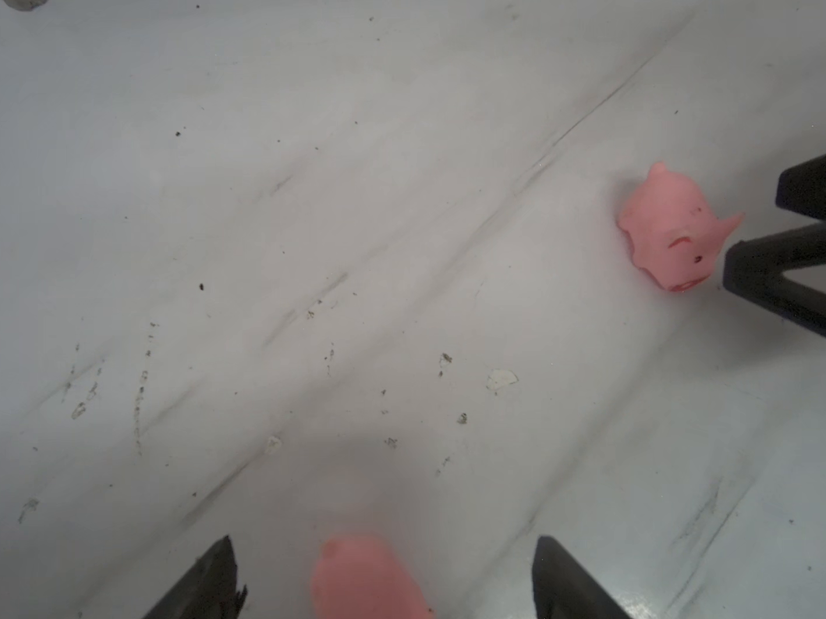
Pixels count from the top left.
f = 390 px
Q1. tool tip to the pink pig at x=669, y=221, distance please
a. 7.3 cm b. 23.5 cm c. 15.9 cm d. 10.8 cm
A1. c. 15.9 cm

